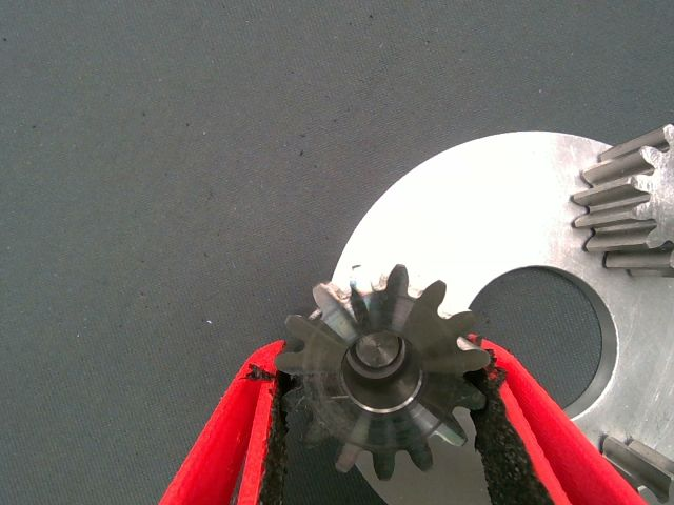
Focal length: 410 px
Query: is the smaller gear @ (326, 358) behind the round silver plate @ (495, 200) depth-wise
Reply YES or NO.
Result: NO.
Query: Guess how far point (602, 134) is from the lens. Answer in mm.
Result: Approx. 135 mm.
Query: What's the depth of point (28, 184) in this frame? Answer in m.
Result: Approx. 0.132 m.
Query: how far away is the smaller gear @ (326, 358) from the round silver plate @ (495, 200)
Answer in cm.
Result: Approx. 7.9 cm.
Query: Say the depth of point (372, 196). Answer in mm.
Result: Approx. 133 mm.
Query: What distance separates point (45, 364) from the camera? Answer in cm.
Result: Approx. 13.1 cm.
